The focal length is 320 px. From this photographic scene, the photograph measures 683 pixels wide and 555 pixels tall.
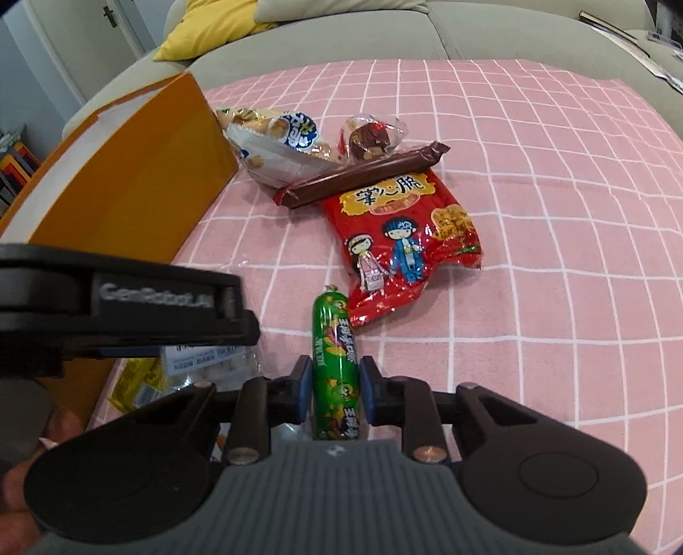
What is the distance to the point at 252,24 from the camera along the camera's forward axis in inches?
24.73

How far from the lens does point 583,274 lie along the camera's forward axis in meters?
0.16

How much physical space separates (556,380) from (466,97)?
1.004 ft

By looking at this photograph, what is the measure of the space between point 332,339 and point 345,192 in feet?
0.38

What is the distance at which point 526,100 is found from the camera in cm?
27.4

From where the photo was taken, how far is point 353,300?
0.558 feet

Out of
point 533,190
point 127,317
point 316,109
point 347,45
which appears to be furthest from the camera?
point 347,45

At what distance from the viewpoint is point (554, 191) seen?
20.0 cm

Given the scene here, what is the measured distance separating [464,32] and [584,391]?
64.4cm

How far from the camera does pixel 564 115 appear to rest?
249 mm

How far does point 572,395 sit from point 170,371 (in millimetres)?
225

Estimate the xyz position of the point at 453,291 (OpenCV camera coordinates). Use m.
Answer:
(0.068, 0.002, 0.180)

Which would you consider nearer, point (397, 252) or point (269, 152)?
point (397, 252)

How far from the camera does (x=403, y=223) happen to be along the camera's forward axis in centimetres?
18.2

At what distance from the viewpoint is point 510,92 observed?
28.9 cm

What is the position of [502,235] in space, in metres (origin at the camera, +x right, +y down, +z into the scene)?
(0.110, -0.036, 0.192)

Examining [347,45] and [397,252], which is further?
[347,45]

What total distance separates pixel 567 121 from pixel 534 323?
0.26 metres

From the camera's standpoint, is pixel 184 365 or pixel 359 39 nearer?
pixel 184 365

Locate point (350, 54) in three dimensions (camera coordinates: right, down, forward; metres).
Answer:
(0.021, -0.402, 0.441)

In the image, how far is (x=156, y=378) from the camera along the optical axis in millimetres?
177

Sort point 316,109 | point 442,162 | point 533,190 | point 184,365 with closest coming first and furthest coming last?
point 184,365, point 533,190, point 442,162, point 316,109

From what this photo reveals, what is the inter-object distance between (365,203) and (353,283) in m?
0.06
